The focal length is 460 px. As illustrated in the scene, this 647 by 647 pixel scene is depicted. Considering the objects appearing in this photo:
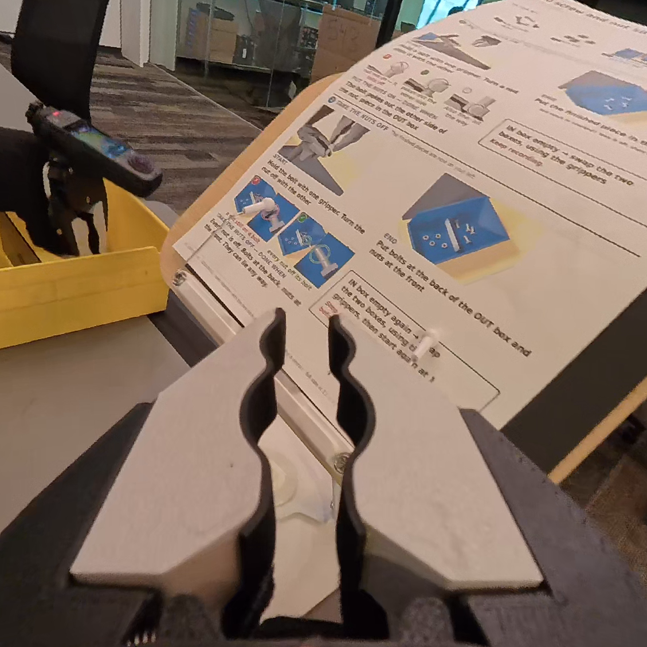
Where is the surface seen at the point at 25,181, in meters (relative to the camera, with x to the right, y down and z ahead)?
(-0.301, -0.138, 0.464)

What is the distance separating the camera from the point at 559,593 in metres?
0.060

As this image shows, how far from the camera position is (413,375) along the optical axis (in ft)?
0.345

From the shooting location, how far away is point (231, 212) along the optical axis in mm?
383

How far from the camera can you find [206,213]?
0.393 metres

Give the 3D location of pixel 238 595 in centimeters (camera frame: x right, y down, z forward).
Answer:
(-6.5, 20.6, 32.5)

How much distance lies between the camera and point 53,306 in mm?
482

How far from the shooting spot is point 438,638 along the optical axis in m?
0.054

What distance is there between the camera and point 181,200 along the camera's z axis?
8.343 ft

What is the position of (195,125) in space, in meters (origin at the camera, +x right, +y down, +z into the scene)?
(-1.018, -1.502, 3.695)

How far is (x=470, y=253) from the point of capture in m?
0.293

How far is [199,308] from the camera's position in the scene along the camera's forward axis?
12.80 inches
